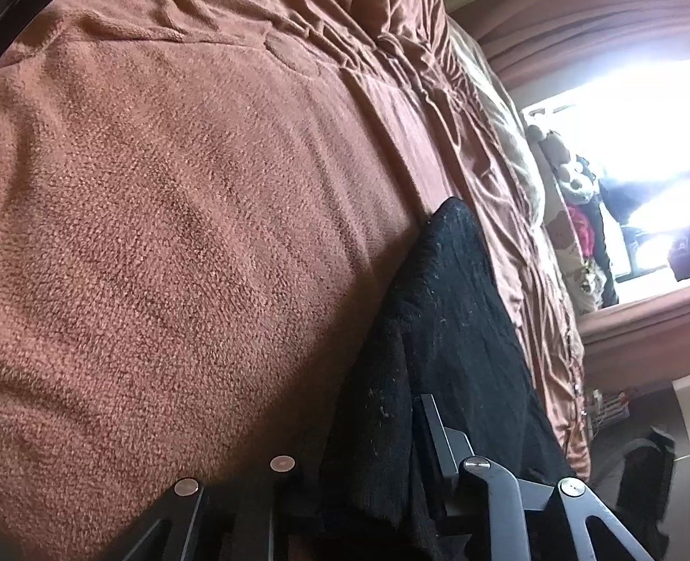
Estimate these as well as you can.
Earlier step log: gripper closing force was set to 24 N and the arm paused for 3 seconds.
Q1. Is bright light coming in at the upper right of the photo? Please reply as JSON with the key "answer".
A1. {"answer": "yes"}

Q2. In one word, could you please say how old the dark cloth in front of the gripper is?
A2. Unknown

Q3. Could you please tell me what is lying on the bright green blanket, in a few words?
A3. The blanket is pinkish-brown; black fabric lies on it.

Q4. From where this photo was taken, how far away is the fuzzy brown blanket seen at (165, 218)?
A4. roughly 8.8 cm

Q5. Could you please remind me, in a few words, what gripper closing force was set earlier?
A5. It was 24 N.

Q6. For this photo, is the point at (319, 270) or the point at (605, 237) closer to the camera?
A6. the point at (319, 270)

